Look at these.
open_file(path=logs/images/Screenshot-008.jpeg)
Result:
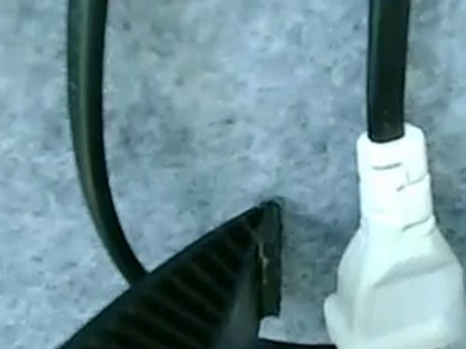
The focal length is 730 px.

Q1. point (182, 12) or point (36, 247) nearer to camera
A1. Point (182, 12)

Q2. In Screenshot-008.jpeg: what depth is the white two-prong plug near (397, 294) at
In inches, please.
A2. 4.4 in

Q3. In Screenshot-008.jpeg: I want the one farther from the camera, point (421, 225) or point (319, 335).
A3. Point (319, 335)

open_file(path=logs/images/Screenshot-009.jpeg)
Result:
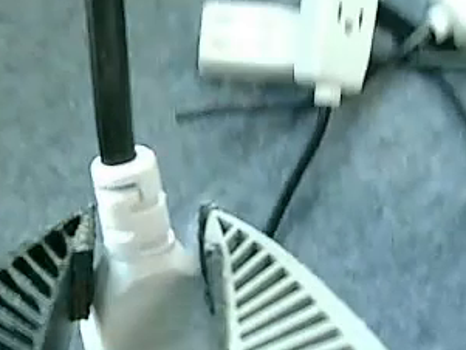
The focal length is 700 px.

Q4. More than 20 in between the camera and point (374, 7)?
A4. No

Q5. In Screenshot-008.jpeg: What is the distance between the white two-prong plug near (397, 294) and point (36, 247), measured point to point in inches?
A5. 2.3 in

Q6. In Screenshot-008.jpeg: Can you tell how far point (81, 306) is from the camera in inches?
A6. 5.3 in

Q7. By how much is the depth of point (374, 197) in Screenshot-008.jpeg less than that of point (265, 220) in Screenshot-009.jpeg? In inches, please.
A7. 8.9 in

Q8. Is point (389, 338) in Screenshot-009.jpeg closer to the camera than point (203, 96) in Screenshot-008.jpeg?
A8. No

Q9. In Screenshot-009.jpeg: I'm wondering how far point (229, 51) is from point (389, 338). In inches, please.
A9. 5.7 in

